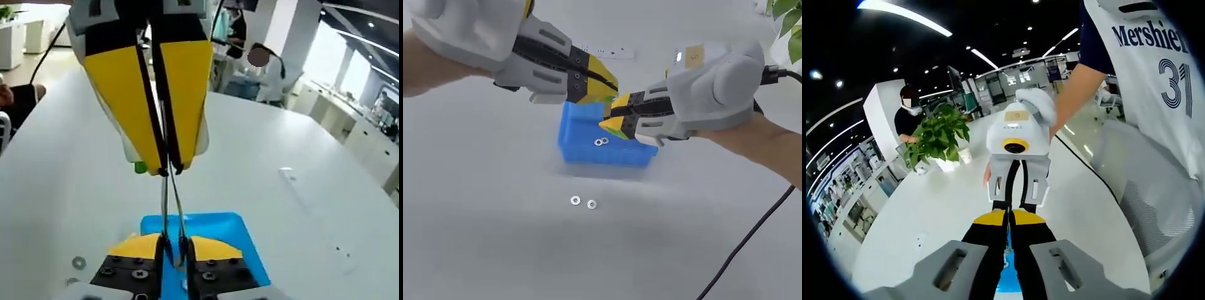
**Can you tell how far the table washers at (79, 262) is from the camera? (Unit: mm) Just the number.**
180

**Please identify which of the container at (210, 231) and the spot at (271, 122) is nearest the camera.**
container at (210, 231)

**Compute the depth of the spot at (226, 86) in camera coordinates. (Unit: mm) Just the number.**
2292

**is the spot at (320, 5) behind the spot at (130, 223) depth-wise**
yes

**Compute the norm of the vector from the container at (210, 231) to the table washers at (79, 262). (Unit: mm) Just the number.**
160

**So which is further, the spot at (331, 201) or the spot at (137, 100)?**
spot at (331, 201)

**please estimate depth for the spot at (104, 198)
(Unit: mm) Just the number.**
265

